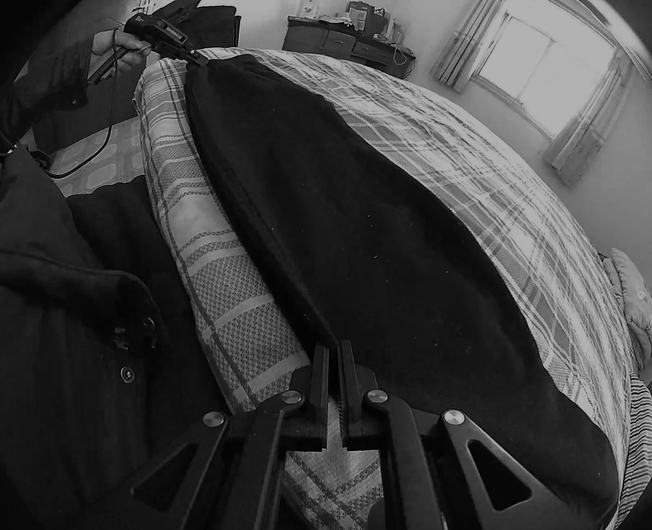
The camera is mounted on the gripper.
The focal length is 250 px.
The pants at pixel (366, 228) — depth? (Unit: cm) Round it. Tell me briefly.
Around 17cm.

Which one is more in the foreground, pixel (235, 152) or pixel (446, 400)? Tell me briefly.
Should be pixel (446, 400).

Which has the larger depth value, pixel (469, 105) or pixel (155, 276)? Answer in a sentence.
Pixel (469, 105) is farther.

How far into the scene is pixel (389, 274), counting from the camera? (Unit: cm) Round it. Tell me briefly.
15cm or so.

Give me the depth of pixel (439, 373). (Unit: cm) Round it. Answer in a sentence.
Pixel (439, 373) sits about 13cm away.

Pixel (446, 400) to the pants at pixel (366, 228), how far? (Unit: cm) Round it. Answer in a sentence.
That's roughly 12cm.

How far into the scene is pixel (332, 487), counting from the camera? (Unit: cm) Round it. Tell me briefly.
9cm from the camera.

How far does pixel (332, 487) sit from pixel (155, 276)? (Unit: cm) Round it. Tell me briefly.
Roughly 16cm in a straight line.

